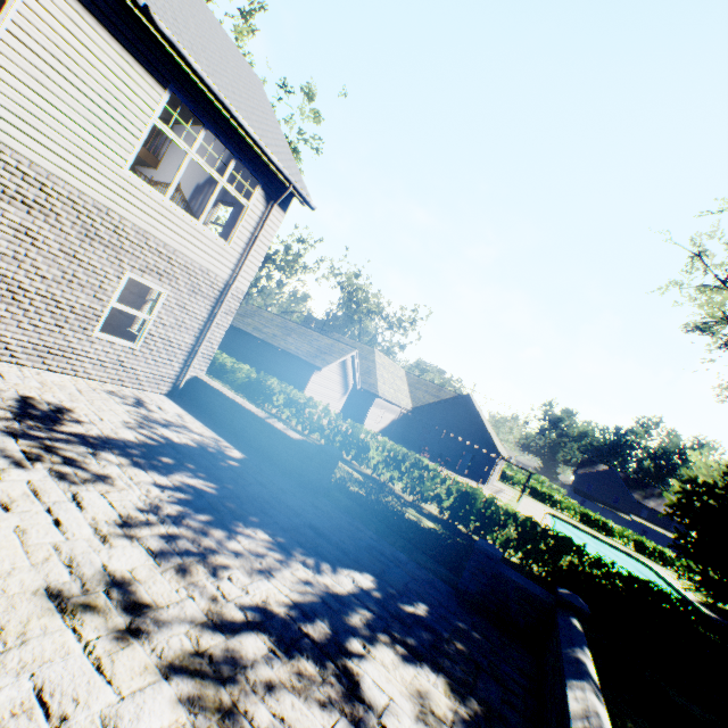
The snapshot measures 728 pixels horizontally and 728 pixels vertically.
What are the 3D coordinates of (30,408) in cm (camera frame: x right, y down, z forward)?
(-512, 69, 558)

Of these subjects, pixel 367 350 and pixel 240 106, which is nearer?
pixel 240 106

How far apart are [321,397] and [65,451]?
20.2 metres

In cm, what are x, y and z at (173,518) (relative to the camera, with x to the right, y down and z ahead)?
(-240, 194, 459)

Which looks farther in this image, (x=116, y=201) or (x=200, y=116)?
(x=200, y=116)

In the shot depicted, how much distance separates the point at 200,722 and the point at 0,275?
25.3ft

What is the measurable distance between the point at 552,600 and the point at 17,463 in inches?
298

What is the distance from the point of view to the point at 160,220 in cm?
818

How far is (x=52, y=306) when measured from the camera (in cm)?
716

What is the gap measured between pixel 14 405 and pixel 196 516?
133 inches

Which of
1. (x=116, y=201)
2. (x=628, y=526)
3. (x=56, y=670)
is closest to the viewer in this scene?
(x=56, y=670)

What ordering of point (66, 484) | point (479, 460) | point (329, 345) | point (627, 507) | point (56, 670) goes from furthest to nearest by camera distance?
point (627, 507) → point (479, 460) → point (329, 345) → point (66, 484) → point (56, 670)

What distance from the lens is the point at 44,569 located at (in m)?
3.04

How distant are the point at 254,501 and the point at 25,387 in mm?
4393

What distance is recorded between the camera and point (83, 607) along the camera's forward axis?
9.41ft

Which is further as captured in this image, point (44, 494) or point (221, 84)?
point (221, 84)

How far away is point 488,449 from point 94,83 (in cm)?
3714

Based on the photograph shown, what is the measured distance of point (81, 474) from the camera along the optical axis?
14.9ft

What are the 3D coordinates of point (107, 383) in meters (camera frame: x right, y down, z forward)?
(-5.97, 0.46, 8.48)

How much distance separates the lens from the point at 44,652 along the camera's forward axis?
7.99 feet

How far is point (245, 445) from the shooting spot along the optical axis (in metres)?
8.86

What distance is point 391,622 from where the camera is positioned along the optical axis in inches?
181

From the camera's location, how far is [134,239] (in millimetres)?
7898
